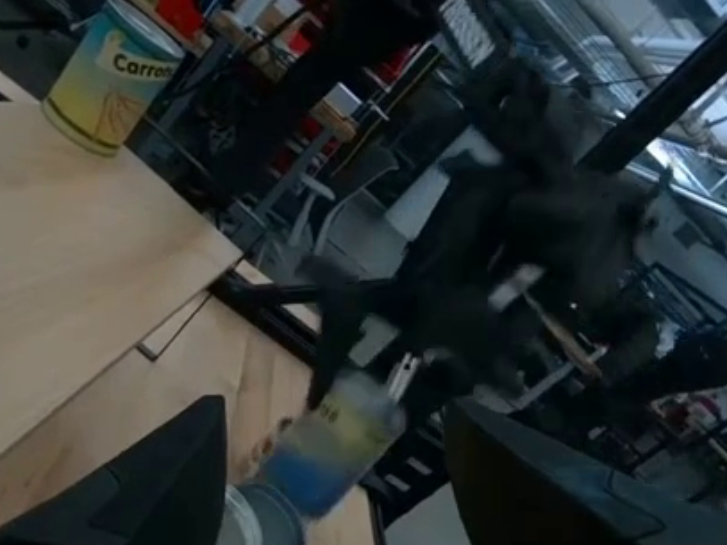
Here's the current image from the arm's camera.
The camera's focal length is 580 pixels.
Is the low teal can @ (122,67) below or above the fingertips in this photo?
above

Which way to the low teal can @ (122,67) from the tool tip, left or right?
left

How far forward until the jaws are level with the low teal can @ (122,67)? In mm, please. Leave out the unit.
360

